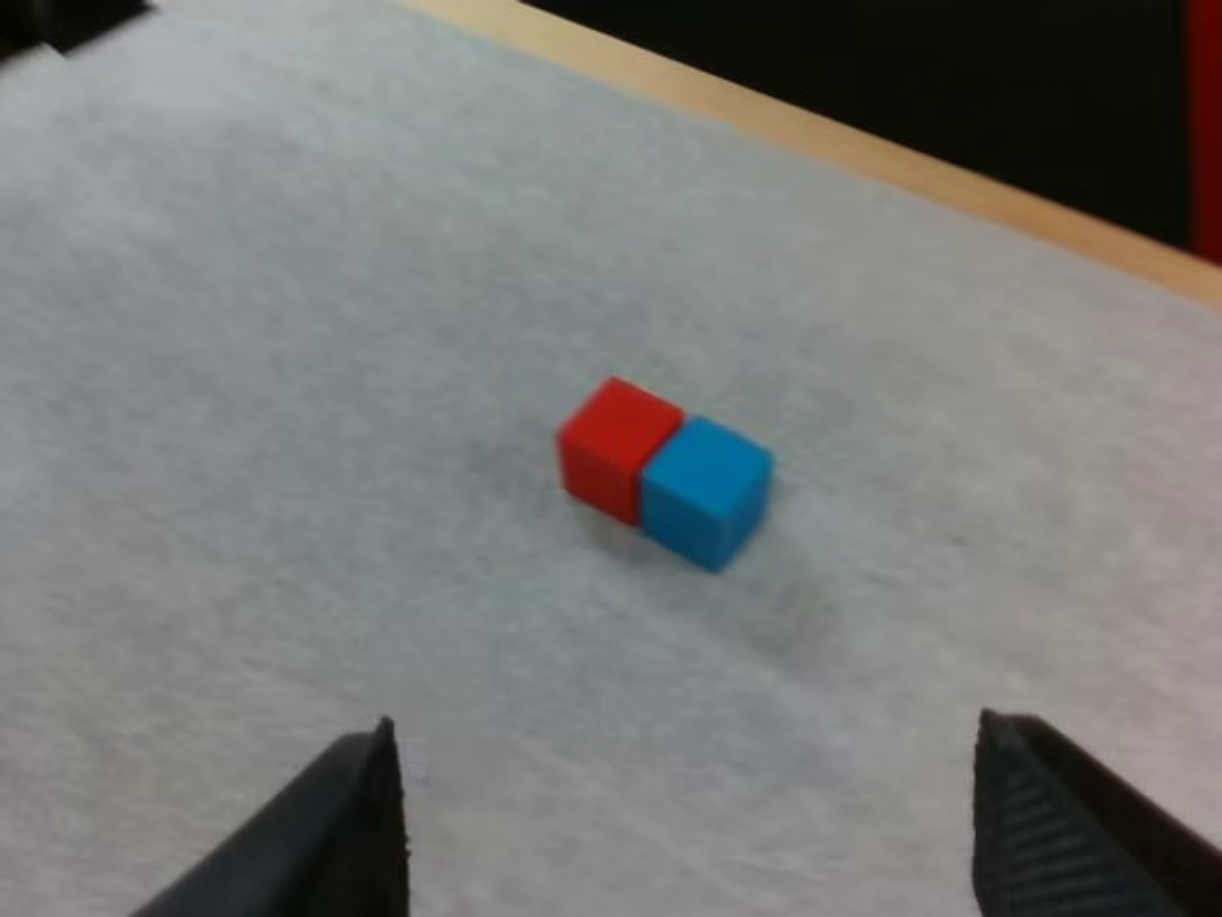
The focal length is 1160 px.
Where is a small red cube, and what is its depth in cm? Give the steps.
Location: (617, 430)
Edges: (588, 502), (637, 386)
Apparent size = √((637 - 588)² + (502 - 386)²) = 126 px
Real size ≈ 5.4 cm
Depth = focal length × real size / apparent size = 1160 × 5.4 / 126 = 49.7 cm
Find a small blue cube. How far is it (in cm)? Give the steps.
Location: (707, 486)
Edges: (672, 547), (736, 434)
Apparent size = √((736 - 672)² + (547 - 434)²) = 130 px
Real size ≈ 5.4 cm
Depth = focal length × real size / apparent size = 1160 × 5.4 / 130 = 48.2 cm
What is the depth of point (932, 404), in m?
0.54
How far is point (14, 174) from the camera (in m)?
0.65
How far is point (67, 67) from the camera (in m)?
0.71
